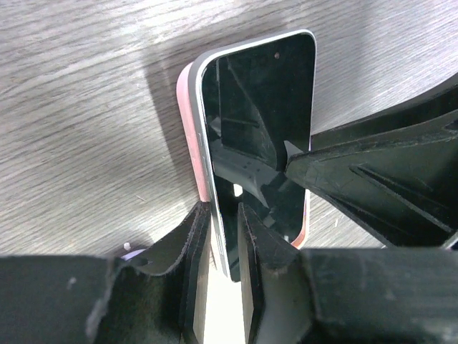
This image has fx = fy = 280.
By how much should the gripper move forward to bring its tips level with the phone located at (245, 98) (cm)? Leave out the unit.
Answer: 2.8
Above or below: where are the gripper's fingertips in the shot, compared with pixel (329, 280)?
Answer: above
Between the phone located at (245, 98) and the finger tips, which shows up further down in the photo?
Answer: the finger tips
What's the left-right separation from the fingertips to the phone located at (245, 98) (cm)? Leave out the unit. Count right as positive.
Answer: +1.1
